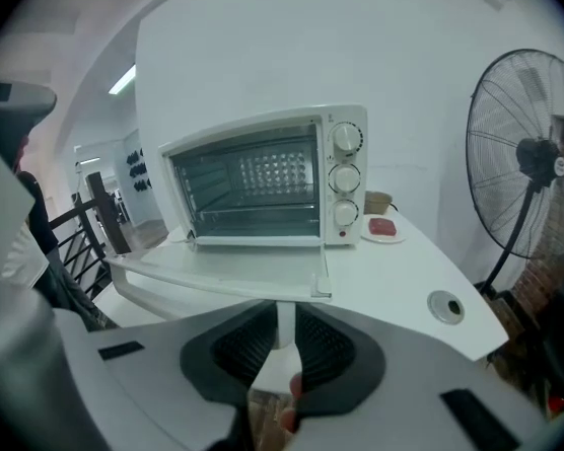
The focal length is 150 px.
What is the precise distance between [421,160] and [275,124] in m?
0.633

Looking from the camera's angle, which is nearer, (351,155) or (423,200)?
(351,155)

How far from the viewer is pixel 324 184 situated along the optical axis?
24.9 cm

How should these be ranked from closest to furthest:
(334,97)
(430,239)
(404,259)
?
(404,259), (334,97), (430,239)

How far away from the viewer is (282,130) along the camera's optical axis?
236 mm

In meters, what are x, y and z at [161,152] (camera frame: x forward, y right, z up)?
(0.268, -0.262, 0.159)

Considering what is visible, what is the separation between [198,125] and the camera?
0.561 meters

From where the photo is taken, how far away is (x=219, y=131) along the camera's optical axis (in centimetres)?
23.2

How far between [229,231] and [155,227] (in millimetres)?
3633

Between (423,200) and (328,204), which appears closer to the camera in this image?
(328,204)

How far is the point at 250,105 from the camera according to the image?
0.501 m

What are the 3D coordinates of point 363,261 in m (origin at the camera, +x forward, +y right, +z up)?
(0.271, 0.159, -0.071)

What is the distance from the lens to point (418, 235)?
0.313 metres

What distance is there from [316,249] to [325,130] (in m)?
0.233

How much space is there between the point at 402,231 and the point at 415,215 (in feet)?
1.264

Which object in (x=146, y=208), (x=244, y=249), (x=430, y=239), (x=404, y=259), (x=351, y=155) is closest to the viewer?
(x=351, y=155)

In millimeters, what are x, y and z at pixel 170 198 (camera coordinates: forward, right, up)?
(323, -267, 66)

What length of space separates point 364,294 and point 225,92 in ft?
2.571

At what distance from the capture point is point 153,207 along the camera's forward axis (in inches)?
126.90

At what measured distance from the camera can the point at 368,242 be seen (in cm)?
32.1

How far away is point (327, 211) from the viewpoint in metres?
0.266

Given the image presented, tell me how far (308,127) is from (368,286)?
279 millimetres

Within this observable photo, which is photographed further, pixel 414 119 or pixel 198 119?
pixel 198 119
